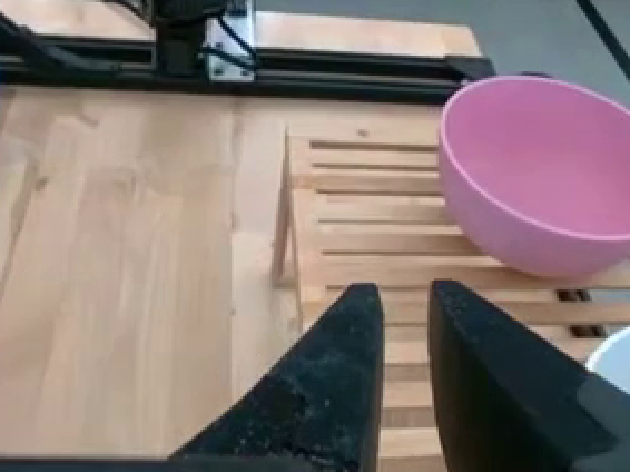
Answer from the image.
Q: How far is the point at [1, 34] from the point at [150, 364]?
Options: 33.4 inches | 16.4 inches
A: 16.4 inches
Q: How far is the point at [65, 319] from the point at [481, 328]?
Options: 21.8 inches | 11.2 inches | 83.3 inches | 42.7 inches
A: 21.8 inches
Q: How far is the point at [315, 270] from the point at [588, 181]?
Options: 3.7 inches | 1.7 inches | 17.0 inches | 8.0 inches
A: 8.0 inches
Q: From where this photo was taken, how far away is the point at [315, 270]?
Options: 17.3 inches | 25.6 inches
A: 17.3 inches
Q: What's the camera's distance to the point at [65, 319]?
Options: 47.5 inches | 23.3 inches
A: 23.3 inches
